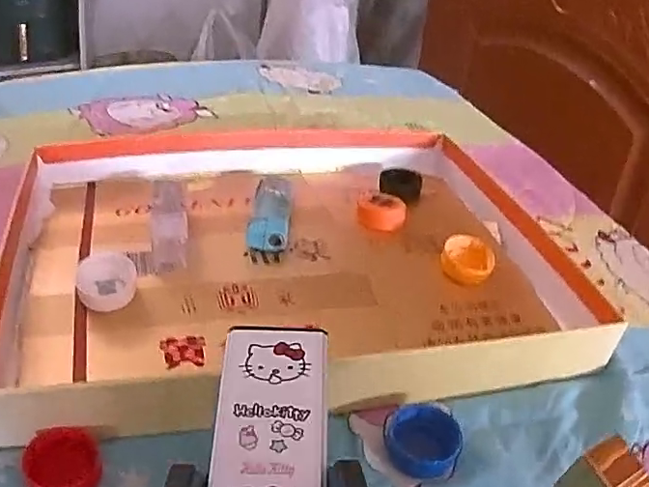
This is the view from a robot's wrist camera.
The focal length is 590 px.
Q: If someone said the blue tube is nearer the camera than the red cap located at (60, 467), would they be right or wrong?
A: wrong
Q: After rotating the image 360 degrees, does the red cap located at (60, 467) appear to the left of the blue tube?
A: yes
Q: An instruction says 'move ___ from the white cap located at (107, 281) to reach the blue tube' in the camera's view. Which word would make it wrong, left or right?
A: left
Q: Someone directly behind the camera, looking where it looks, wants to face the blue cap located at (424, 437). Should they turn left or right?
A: right
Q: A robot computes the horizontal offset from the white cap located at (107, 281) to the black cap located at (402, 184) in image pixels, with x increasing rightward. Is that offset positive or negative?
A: positive
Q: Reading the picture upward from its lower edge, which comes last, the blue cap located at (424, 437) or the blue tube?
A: the blue tube
